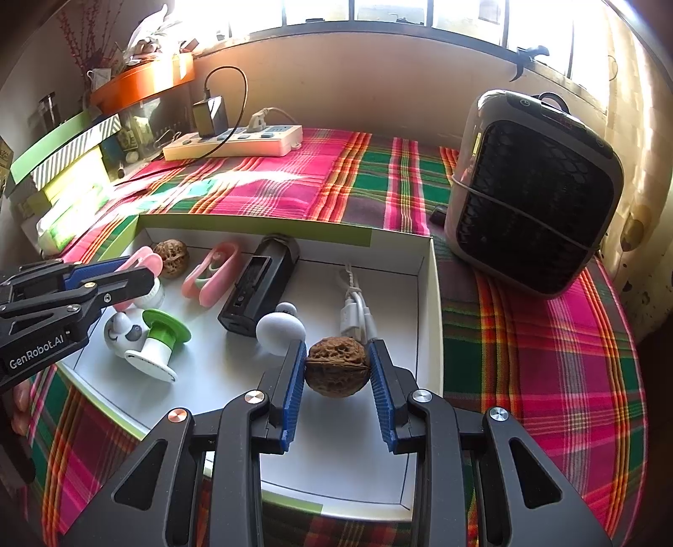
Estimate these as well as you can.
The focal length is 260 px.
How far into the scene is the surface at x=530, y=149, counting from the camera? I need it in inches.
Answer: Roughly 3.9 inches from the viewpoint.
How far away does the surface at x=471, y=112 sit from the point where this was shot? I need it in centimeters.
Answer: It's about 12.5 centimeters away.
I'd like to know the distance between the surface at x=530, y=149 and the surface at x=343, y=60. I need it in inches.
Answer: ~16.8 inches
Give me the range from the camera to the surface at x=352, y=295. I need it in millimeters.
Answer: 147 millimeters, roughly.
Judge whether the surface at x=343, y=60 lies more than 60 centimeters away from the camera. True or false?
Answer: False
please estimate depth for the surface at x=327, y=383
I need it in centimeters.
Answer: It's about 10.8 centimeters away.
